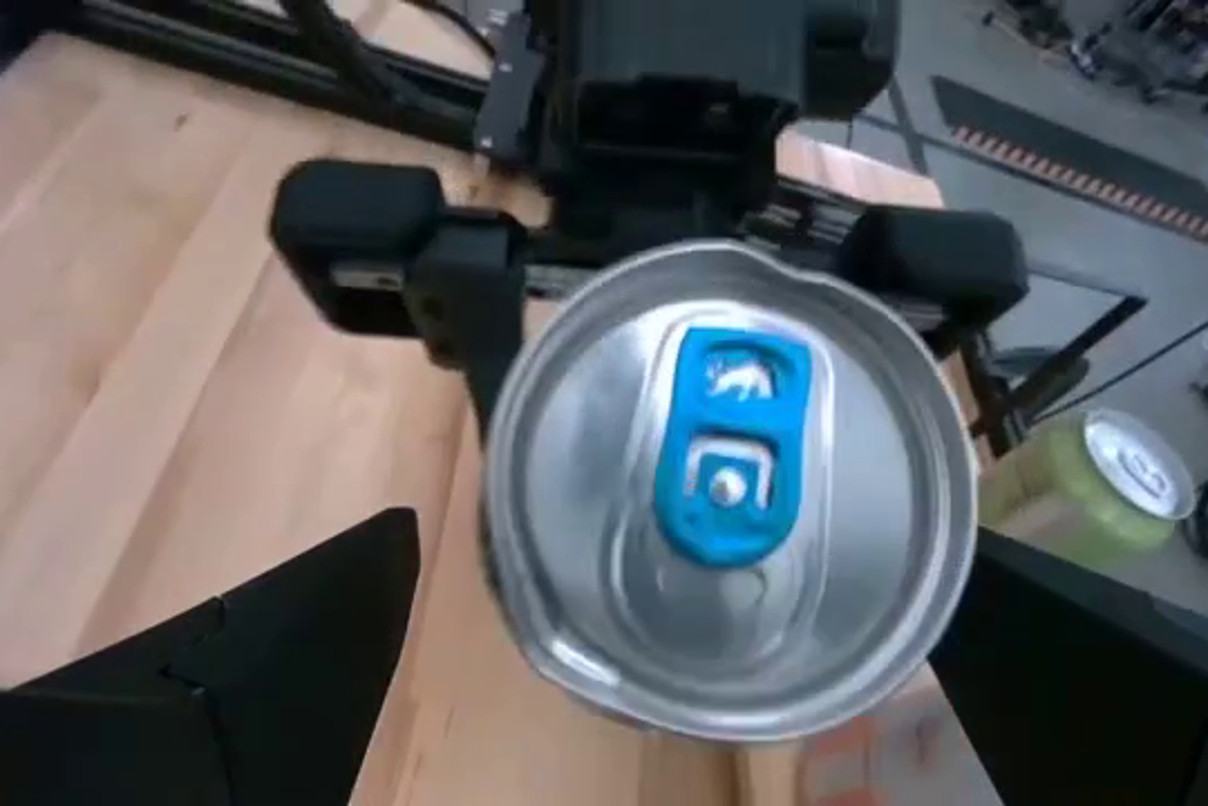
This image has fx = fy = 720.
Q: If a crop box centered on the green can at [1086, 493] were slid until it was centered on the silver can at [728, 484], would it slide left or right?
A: left
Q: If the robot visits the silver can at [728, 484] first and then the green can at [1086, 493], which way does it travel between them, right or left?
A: right
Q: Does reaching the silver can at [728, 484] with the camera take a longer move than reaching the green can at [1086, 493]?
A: no
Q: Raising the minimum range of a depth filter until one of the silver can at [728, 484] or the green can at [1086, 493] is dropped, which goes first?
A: the silver can
